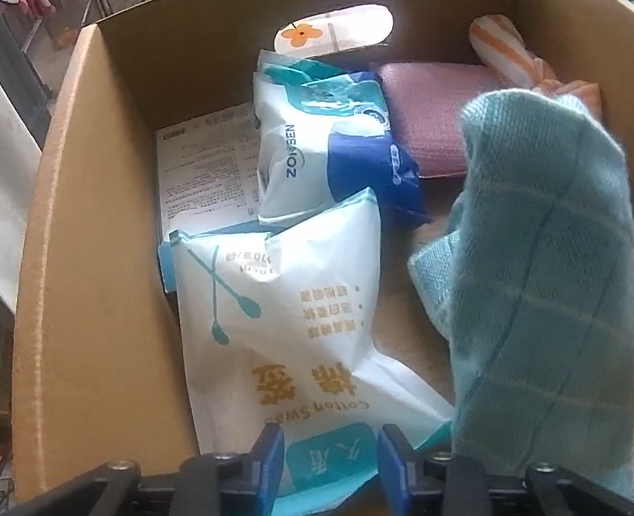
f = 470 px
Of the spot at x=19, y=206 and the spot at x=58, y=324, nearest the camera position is the spot at x=58, y=324.
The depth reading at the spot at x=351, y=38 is 29.8 cm.
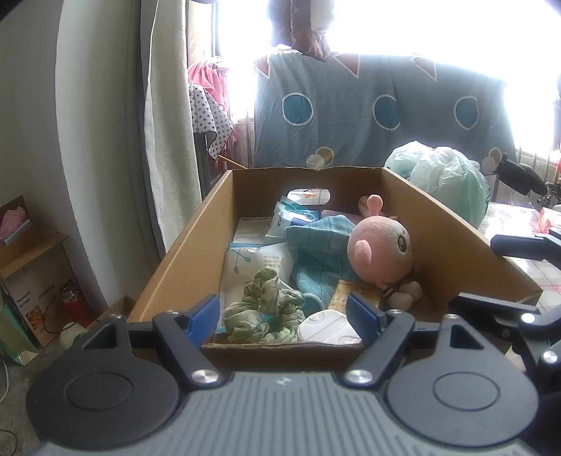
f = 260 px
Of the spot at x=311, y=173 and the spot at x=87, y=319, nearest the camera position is the spot at x=311, y=173.
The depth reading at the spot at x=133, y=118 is 64.6 cm.
